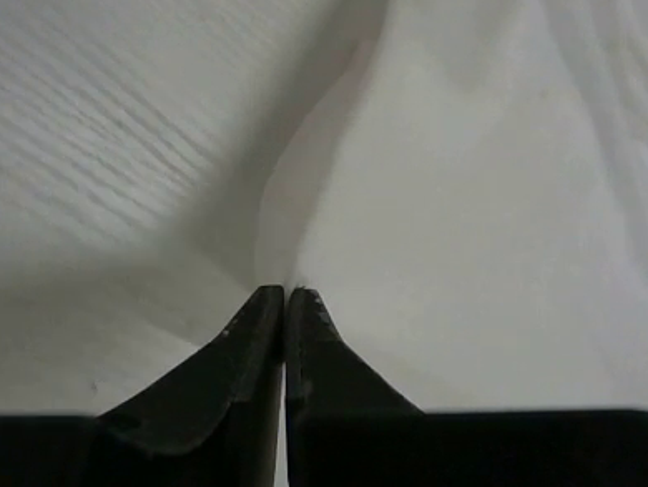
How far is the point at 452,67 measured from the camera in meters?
0.223

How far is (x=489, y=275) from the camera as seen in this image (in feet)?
0.826

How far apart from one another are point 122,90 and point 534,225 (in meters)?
0.178

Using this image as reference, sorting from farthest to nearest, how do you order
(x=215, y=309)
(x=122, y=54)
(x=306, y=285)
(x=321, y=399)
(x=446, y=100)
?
1. (x=446, y=100)
2. (x=306, y=285)
3. (x=215, y=309)
4. (x=122, y=54)
5. (x=321, y=399)

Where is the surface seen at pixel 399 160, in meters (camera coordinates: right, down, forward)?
(0.025, -0.027, 0.213)

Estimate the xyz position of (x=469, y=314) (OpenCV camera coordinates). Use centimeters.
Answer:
(5.5, 2.7, 24.8)

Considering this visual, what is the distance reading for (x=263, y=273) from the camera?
0.597 feet

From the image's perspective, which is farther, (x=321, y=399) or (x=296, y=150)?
(x=296, y=150)

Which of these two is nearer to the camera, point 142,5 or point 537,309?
point 142,5

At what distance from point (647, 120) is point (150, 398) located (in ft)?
0.952

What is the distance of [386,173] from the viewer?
0.688 feet

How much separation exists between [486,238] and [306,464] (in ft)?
0.736

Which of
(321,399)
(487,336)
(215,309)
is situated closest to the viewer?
(321,399)

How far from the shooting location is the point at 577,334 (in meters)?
0.298

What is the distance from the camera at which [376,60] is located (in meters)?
0.198

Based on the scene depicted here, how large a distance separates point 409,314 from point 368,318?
20 millimetres

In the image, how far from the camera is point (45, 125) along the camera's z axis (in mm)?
139

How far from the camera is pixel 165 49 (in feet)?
0.503

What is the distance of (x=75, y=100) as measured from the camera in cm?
14.2

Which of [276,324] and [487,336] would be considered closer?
[276,324]

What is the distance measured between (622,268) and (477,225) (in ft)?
0.364

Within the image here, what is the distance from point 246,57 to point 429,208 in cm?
8.9

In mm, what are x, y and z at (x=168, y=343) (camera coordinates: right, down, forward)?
(-40, 26, 166)
